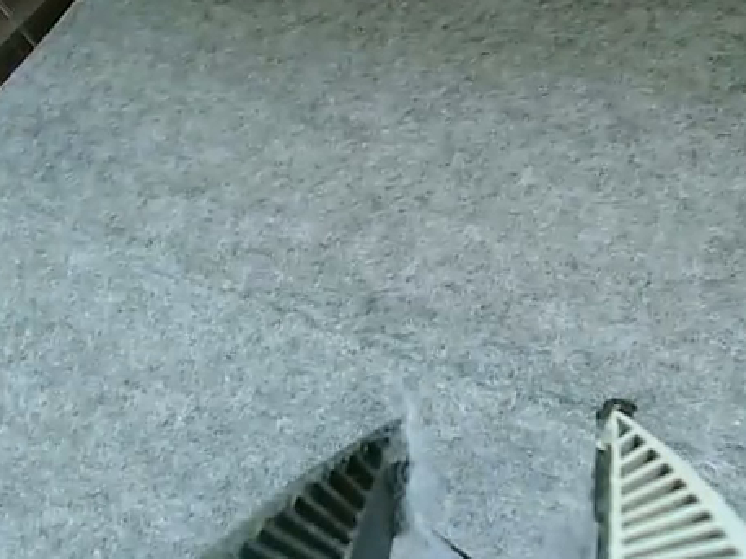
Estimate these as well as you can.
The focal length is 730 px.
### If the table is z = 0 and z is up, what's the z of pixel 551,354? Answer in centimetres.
0.0

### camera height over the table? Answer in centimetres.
21.4

